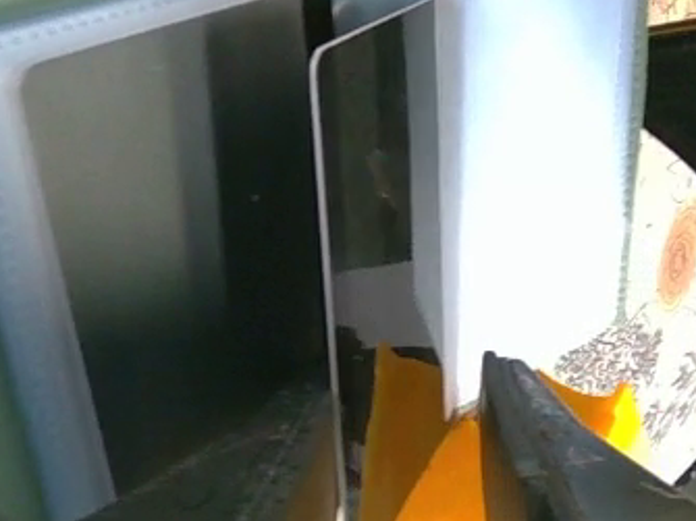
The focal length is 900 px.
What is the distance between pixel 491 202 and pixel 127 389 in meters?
0.080

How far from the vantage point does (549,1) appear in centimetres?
16.1

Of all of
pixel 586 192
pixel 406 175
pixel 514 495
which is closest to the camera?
pixel 514 495

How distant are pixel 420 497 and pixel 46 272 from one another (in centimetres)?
11.2

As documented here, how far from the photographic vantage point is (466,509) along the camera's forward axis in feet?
0.618

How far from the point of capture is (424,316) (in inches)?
6.55

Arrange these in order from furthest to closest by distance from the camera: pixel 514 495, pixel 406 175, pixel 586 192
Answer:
pixel 586 192
pixel 406 175
pixel 514 495

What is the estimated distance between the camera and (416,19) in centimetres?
14.3

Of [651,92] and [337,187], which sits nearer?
[337,187]

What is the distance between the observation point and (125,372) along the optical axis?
11.9cm

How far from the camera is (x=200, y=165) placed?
120mm

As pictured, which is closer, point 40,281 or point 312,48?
point 40,281

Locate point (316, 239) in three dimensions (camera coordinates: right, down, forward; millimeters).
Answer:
(-4, -3, 139)

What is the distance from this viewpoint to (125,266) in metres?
0.115

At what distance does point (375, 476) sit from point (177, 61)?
0.280 feet

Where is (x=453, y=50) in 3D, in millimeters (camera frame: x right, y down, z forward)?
(18, -35, 150)

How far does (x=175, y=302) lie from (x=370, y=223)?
0.039 m

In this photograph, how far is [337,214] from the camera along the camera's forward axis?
0.462ft

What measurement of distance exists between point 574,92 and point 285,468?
0.355ft

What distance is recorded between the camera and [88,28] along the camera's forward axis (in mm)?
103

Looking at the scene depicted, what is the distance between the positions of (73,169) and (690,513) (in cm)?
7.6

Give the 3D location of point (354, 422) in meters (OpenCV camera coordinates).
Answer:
(0.001, 0.028, 0.155)

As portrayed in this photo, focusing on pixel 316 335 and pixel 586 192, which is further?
pixel 586 192
